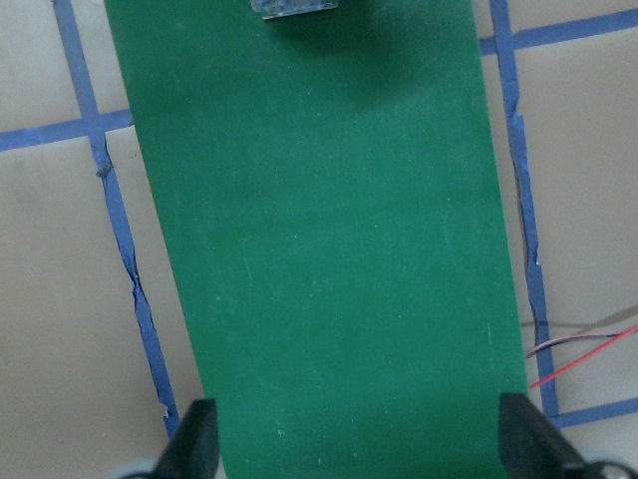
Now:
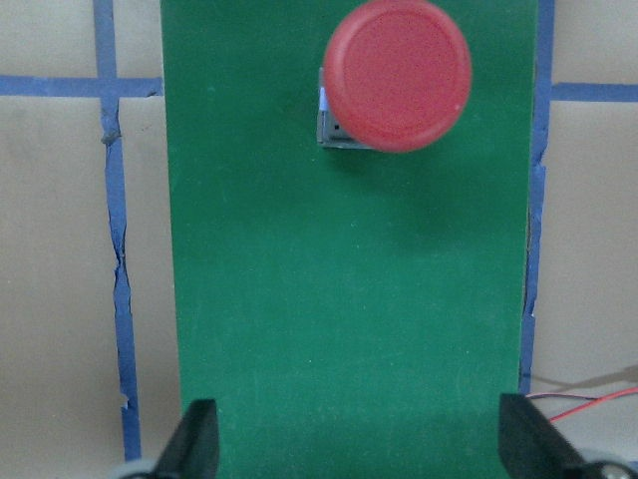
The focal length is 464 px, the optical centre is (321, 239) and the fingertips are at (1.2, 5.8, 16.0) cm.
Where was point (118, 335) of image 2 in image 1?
[146, 351]
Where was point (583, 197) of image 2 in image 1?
[566, 137]
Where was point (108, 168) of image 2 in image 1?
[107, 198]
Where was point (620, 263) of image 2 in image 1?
[618, 195]
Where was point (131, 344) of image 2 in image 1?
[160, 357]
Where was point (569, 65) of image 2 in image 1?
[526, 10]
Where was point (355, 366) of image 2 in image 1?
[355, 346]
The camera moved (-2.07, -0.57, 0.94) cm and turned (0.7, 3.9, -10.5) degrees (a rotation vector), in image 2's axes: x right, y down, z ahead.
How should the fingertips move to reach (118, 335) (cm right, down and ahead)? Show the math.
Same point in image 1: (146, 351)
Lens distortion: small
Without the rotation = (146, 351) rotated by (-0.7, -3.9, 10.5) degrees = (90, 323)
Disparity in x = 90 - 118 = -28 px
Pixels from centre = 90 - 321 = -231 px
Depth = (focal length × move right - pixels from centre × move ahead) / disparity = (464 × (-2.07) - (-231) × 0.94) / (-28) = (-960.48 - (-217.14)) / (-28) = -743.34 / (-28) = 26.5 cm
Right of the camera = (x - centre x) × depth / focal length = (118 - 321) × 26.5 / 464 = -11.6 cm
Down from the camera = (y - centre y) × depth / focal length = (335 - 239) × 26.5 / 464 = 5.5 cm
From the fingertips = (right, down, depth) - fingertips = (-11.6, 5.5, 26.5) - (1.2, 5.8, 16.0) = (-12.8, -0.3, 10.5) cm
Would the fingertips close on that exact spot? no
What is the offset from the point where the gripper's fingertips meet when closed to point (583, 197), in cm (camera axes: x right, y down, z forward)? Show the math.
Same point in image 1: (566, 137)
Lens distortion: small
Without the rotation = (566, 137) rotated by (-0.7, -3.9, 10.5) degrees = (540, 188)
Disparity in x = 540 - 583 = -43 px
Pixels from centre = 540 - 321 = 219 px
Depth = (focal length × move right - pixels from centre × move ahead) / disparity = (464 × (-2.07) - 219 × 0.94) / (-43) = (-960.48 - 205.86) / (-43) = -1166.34 / (-43) = 27.1 cm
Right of the camera = (x - centre x) × depth / focal length = (583 - 321) × 27.1 / 464 = 15.3 cm
Down from the camera = (y - centre y) × depth / focal length = (197 - 239) × 27.1 / 464 = -2.5 cm
From the fingertips = (right, down, depth) - fingertips = (15.3, -2.5, 27.1) - (1.2, 5.8, 16.0) = (14.1, -8.3, 11.1) cm
Would the fingertips close on that exact spot? no
